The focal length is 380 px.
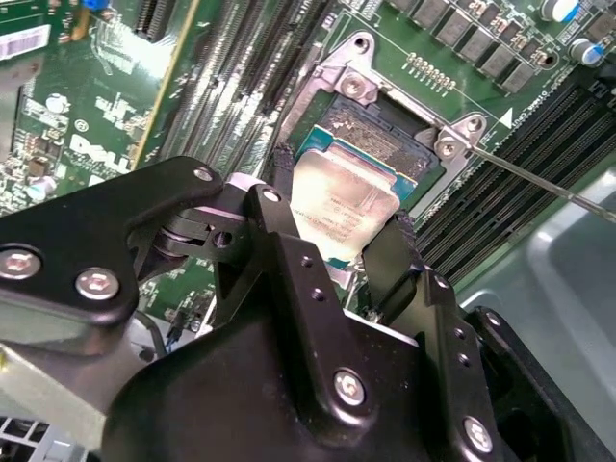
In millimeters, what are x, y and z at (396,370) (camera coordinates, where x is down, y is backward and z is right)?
(30, -81, 19)

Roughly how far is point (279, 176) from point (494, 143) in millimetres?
94

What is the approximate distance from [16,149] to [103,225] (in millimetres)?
137

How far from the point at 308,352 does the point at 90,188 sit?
5.6 cm

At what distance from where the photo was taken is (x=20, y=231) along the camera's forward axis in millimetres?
62

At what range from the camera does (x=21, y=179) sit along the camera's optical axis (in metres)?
0.178

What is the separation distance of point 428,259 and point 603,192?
0.262 ft

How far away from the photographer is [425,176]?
6.57 inches

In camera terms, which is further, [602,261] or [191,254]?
[602,261]

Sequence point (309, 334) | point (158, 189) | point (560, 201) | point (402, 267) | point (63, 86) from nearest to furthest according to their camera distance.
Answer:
point (309, 334) < point (158, 189) < point (402, 267) < point (63, 86) < point (560, 201)

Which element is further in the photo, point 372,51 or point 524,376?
point 372,51

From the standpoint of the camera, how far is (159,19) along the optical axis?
127 mm

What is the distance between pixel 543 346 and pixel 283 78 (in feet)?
0.492

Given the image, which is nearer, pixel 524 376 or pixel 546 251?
pixel 524 376

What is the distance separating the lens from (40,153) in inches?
6.66

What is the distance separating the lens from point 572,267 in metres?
0.162

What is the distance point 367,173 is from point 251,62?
0.060 metres

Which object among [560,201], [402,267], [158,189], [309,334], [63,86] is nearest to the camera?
[309,334]

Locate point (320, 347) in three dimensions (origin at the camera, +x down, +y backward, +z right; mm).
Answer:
(20, -66, 3)

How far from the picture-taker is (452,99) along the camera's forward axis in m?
0.148

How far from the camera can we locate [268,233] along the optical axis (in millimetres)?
93

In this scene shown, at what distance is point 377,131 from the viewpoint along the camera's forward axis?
0.502ft

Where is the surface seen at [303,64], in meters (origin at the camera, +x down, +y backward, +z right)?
(-0.061, -0.141, -0.001)
